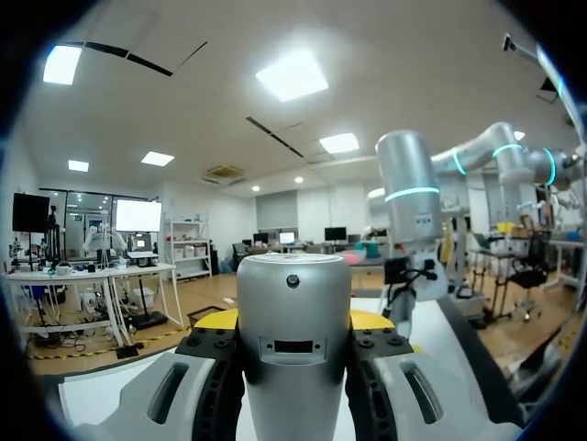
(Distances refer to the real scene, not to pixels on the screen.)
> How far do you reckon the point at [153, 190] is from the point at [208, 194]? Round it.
1.7 meters
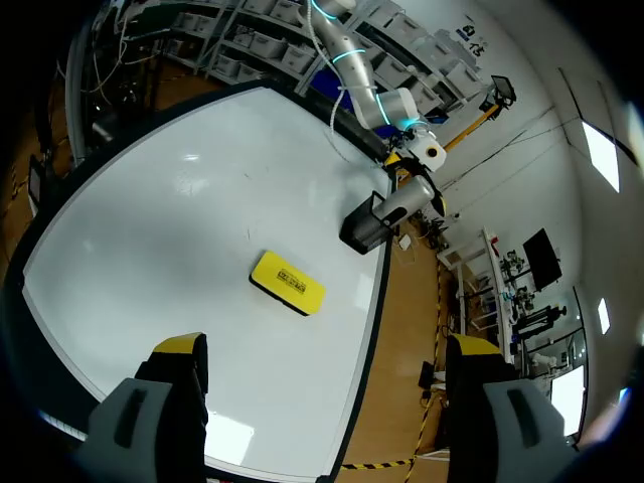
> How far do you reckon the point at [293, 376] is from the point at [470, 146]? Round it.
2.7 meters
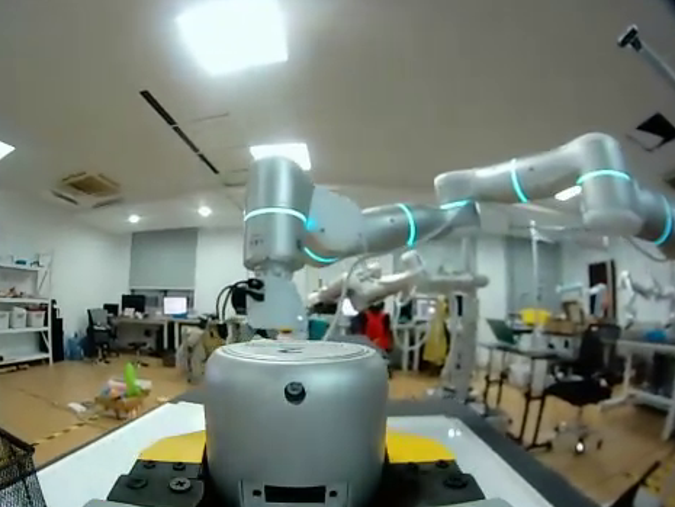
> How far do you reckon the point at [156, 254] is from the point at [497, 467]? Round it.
5.7 meters
